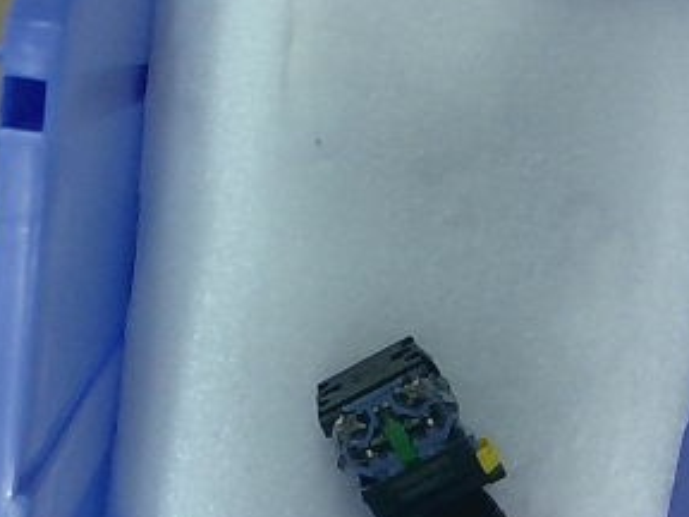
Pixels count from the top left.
Tell me the distance between the camera and the point at <553, 228>. In inches, please. Number only.
12.9
distance from the point at <553, 228> to the point at <620, 286> (inches)? Number only.
1.0
What distance is there between the point at <611, 403> and the point at <539, 487> (inches)? Number only.
1.3
Depth reading at the point at <539, 487> (inches)? Number only.
13.5
Find the distance between the point at <644, 20> and the camera. In inches, please. Number only.
12.5
Quick one: depth of the point at <80, 75> (inches)? Number only.
9.1
distance camera the point at <276, 116>
In inches, please. Number only.
12.5
Distance of the point at <620, 286> from the lens (inches)? Number only.
13.1
